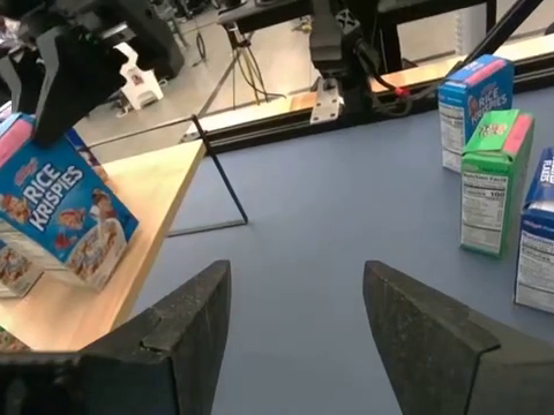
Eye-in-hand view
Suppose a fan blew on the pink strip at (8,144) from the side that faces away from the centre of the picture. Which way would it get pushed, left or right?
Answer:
Right.
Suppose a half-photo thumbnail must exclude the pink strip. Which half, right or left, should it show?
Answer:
Right.
